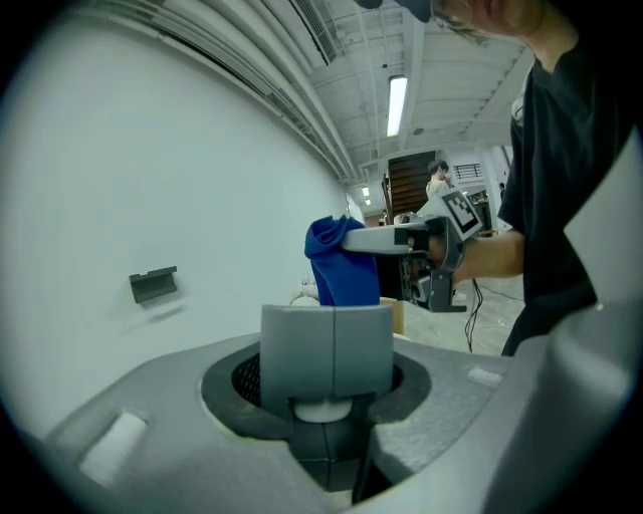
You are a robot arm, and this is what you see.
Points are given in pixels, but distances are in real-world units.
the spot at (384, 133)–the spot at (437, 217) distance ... 309.2 centimetres
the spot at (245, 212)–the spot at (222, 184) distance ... 22.3 centimetres
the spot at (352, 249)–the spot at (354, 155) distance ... 364.0 centimetres
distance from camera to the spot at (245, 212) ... 90.5 centimetres
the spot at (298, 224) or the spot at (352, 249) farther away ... the spot at (298, 224)
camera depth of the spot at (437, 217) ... 15.1 centimetres
